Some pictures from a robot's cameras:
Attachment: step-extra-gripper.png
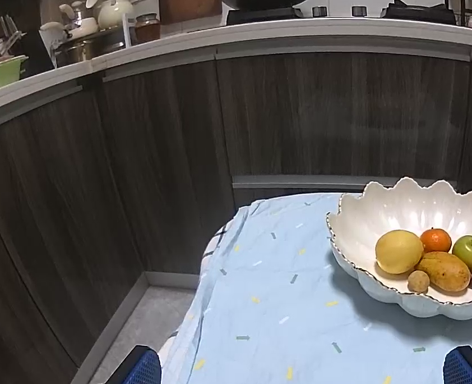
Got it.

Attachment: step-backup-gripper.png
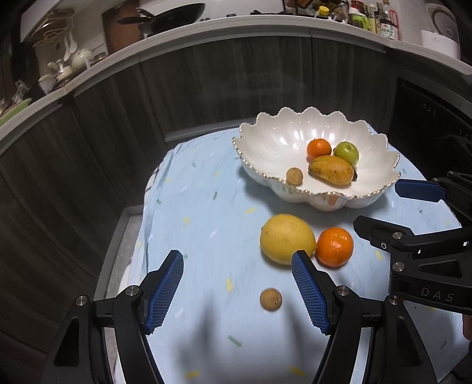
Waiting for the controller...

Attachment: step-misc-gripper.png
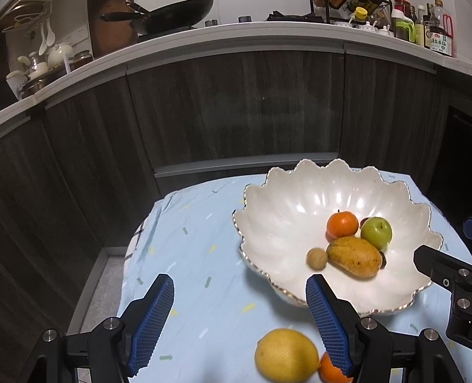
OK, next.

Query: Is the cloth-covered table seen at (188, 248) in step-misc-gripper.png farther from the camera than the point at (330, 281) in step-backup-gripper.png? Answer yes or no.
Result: Yes.
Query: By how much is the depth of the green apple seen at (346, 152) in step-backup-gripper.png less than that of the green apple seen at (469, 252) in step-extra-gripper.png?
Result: 7.8 cm.
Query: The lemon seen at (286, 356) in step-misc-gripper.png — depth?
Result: 15.4 cm.
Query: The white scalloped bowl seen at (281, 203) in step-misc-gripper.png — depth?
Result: 36.1 cm.
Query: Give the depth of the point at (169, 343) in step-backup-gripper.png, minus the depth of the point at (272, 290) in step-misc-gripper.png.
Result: -12.0 cm.
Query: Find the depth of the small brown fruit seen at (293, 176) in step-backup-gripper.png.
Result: 28.1 cm.
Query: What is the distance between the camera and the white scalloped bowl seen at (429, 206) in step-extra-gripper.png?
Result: 48.3 cm.
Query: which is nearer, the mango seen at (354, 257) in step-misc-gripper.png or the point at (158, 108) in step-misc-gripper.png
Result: The mango seen at (354, 257) in step-misc-gripper.png.
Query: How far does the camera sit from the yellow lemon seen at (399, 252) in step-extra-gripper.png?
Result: 37.6 cm.
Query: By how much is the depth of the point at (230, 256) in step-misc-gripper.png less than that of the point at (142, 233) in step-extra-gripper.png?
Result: 78.1 cm.
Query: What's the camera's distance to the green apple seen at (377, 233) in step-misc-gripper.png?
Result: 26.2 cm.
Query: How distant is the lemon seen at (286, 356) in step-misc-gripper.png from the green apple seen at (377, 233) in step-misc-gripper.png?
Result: 19.9 cm.
